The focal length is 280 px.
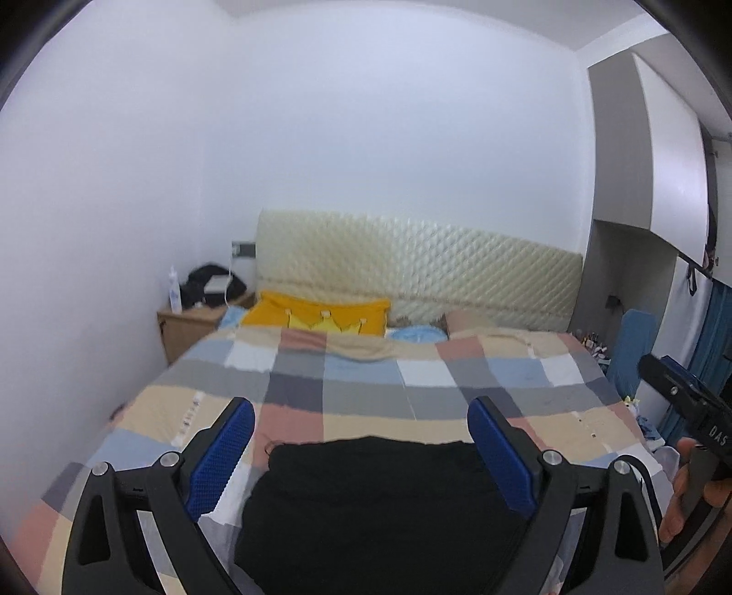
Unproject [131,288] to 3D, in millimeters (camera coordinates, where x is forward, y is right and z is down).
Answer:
(985, -1073, -140)

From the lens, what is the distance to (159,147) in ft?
3.03

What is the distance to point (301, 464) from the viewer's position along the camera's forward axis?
43.9 cm

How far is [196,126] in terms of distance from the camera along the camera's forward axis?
111.0cm

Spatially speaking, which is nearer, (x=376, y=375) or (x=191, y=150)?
(x=376, y=375)

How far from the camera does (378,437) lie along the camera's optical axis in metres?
0.51

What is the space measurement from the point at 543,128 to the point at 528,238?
26.15 inches

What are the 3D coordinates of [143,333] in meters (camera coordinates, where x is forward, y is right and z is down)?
(1.093, -1.086, 0.079)

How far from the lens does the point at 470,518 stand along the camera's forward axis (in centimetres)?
32.4

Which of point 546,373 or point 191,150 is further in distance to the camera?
point 191,150

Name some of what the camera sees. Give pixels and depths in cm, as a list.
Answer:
- dark bag (196, 280): 140.3 cm
- white bottle (174, 293): 114.9 cm

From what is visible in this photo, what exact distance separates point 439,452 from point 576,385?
826 millimetres

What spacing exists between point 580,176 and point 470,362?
4.235 feet

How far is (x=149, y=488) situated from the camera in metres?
0.05

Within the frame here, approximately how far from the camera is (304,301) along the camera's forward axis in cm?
128.6

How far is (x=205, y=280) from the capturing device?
1.41m

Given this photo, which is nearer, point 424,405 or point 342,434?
point 342,434

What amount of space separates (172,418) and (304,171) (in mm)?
1235
